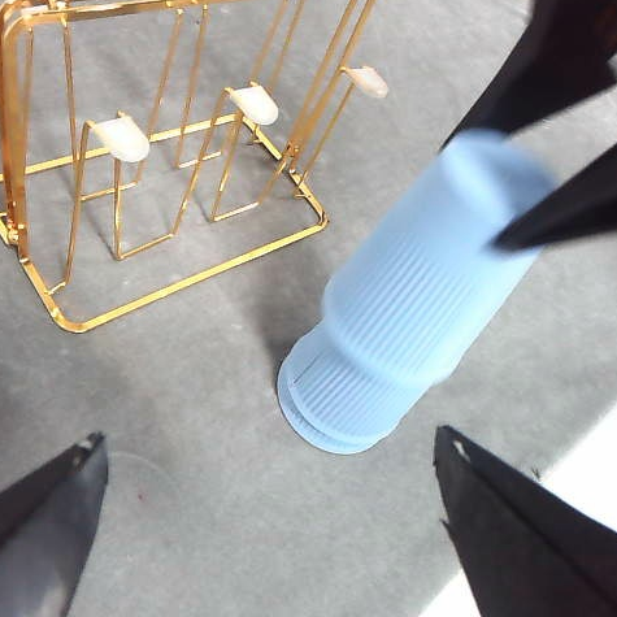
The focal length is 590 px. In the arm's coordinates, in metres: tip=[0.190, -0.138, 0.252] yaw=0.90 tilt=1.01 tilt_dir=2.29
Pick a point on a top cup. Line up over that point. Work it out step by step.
Top cup: pixel (457, 253)
Spot straight below the gripper: below the image
Error right in the image ≈ 0.097 m
Error up in the image ≈ 0.118 m
Image right, in the arm's axes = (cos(yaw), sin(yaw)) = (cos(0.90), sin(0.90)) = (0.622, 0.783)
Image up, in the arm's axes = (-sin(yaw), cos(yaw)) = (-0.783, 0.622)
Move = error right * image right + error up * image up = 0.097 * (0.622, 0.783) + 0.118 * (-0.783, 0.622) = (-0.032, 0.149) m
Goal = tip + move = (0.190, -0.138) + (-0.032, 0.149) = (0.158, 0.011) m
Length of the move = sqrt((-0.032)^2 + 0.149^2) = 0.152 m
Lined up before the move (within 0.02 m)? 0.152 >= 0.02, so no
